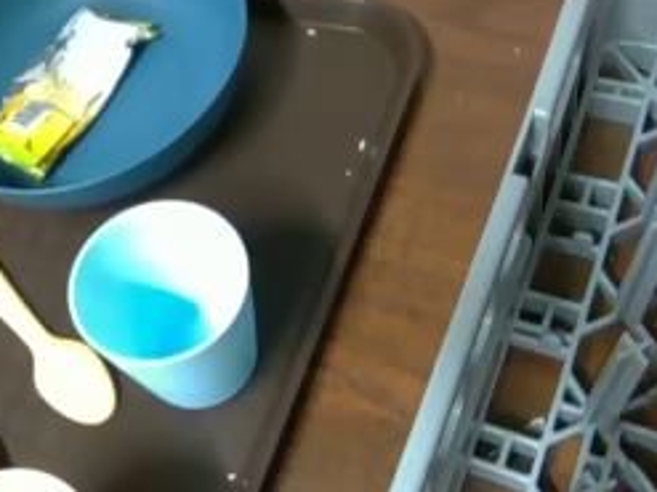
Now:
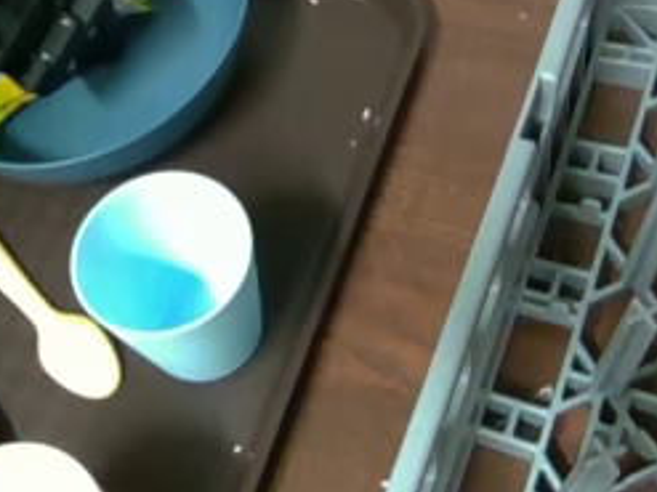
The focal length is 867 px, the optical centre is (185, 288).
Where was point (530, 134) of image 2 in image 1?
[523, 169]
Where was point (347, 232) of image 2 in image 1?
[342, 262]
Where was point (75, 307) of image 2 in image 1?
[72, 332]
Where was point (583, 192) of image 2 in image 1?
[576, 226]
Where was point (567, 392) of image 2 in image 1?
[559, 423]
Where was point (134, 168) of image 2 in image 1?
[131, 196]
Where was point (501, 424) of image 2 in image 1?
[493, 454]
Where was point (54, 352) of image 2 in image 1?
[50, 377]
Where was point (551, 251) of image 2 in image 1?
[544, 283]
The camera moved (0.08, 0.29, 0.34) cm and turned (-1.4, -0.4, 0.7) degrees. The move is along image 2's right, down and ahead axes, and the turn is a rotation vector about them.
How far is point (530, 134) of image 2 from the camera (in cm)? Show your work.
In image 1: (523, 169)
Lens distortion: small
With the camera's turn undone = (523, 169) rotated by (1.4, 0.4, -0.7) degrees = (530, 143)
Disparity in y = 143 − 134 = 9 px, too small to triangulate
Depth ≈ 32.7 cm
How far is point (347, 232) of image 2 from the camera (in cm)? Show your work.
In image 1: (342, 262)
Lens distortion: small
With the camera's turn undone = (342, 262) rotated by (1.4, 0.4, -0.7) degrees = (348, 239)
Disparity in y = 239 − 232 = 7 px, too small to triangulate
Depth ≈ 42.4 cm
